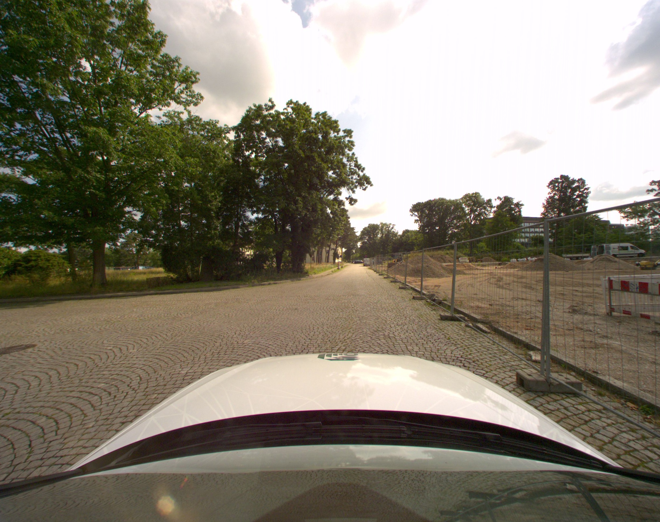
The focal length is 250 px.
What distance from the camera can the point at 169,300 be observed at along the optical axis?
1184 cm

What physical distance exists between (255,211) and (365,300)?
63.0ft

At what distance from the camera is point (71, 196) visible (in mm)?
13883

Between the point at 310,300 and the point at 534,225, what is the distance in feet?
25.5

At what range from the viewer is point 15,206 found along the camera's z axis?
13.7 metres

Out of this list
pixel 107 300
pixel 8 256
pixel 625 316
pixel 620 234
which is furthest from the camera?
pixel 620 234

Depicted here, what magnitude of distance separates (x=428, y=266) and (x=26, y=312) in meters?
26.5

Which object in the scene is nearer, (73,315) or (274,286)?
(73,315)

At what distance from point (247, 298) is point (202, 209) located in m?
14.0

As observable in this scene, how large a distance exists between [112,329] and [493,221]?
93474 millimetres

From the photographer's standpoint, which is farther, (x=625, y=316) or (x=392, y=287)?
(x=392, y=287)

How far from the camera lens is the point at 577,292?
11529mm

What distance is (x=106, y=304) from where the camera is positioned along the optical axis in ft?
37.0

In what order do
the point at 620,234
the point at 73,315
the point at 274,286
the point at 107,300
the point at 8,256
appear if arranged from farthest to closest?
the point at 620,234, the point at 8,256, the point at 274,286, the point at 107,300, the point at 73,315

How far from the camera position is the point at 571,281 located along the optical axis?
1583 cm

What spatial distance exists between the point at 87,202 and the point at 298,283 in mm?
13506

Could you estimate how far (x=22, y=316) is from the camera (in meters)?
8.78

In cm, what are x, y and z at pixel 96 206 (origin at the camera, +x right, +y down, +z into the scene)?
(-1410, -308, 1462)

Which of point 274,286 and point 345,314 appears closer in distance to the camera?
point 345,314

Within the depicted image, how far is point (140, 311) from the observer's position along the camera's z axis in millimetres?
8898

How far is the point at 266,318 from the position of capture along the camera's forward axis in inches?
275

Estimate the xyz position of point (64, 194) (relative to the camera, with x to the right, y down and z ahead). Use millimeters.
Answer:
(-14886, -3551, 13595)

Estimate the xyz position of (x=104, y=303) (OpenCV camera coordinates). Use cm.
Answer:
(-1082, 205, 1160)
